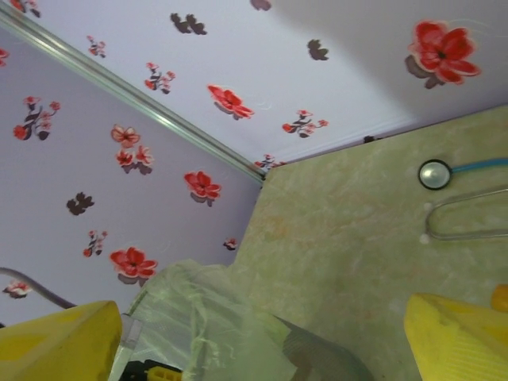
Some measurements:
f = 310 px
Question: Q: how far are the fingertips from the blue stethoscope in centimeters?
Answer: around 44.2 cm

